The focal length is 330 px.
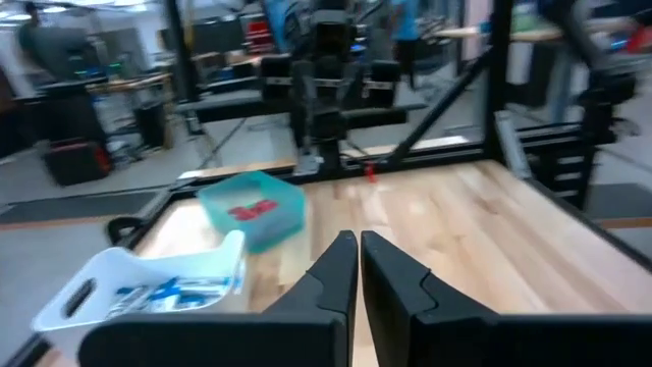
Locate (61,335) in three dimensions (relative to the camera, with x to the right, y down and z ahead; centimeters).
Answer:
(-25.7, 14.4, 31.4)

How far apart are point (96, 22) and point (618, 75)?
483.2cm

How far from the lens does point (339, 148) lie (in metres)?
0.737

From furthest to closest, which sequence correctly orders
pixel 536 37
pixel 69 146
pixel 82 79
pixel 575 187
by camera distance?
pixel 82 79, pixel 69 146, pixel 536 37, pixel 575 187

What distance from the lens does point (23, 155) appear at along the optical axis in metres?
4.476

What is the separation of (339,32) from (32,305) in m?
2.252

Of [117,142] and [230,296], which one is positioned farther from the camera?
[117,142]

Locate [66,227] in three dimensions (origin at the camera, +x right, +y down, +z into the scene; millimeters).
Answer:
(-2048, 323, 2549)

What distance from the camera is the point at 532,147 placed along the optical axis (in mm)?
722

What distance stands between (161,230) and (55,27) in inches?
170.48

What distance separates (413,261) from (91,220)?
318.4 cm

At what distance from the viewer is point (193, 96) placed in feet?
3.467

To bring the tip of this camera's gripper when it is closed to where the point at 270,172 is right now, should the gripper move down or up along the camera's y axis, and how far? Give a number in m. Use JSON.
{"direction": "up", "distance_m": 0.052}

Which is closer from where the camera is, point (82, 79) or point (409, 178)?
point (409, 178)

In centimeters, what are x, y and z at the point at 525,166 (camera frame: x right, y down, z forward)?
(38.6, -3.9, 64.4)

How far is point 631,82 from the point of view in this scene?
2.130 ft

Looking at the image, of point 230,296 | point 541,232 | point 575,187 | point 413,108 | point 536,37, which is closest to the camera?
point 230,296

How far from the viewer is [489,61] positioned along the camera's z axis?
2.131ft

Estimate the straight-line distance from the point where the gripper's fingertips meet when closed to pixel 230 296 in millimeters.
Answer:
271

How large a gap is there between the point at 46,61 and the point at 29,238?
7.109 ft

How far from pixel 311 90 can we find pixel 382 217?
26.3 centimetres

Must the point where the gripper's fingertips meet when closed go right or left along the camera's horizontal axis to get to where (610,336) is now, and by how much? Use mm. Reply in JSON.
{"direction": "right", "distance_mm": 20}

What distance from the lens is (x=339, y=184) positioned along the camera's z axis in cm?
71.9

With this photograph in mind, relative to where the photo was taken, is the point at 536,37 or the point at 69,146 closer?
the point at 536,37

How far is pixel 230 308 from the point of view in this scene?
34.1 cm

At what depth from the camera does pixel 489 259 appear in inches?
17.34

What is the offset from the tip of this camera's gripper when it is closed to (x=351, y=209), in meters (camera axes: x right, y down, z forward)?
(0.032, 0.023, 0.500)
